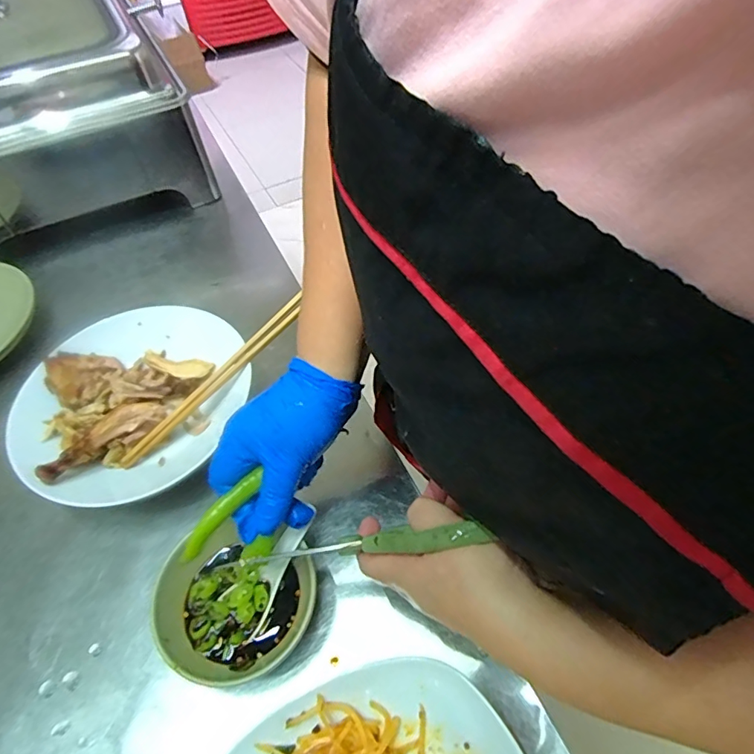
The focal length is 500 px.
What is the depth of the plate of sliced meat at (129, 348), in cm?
48.3
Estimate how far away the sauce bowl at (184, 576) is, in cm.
37.8
